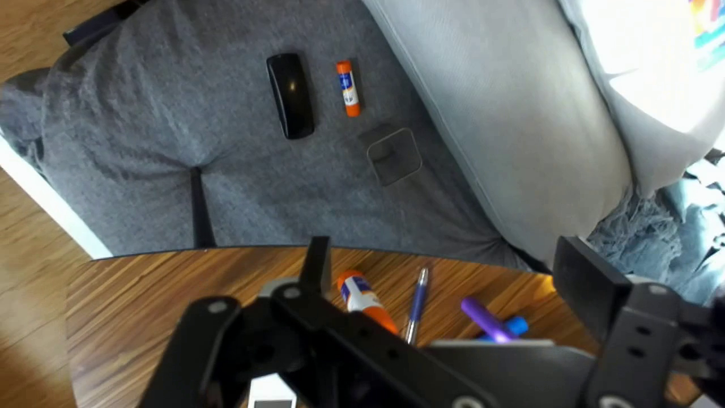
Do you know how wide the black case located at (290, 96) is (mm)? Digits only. 64
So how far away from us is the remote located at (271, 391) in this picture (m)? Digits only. 0.379
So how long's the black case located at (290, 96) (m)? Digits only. 0.156
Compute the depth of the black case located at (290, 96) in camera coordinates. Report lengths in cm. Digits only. 76.2
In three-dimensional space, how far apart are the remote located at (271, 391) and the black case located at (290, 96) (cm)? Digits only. 53.5
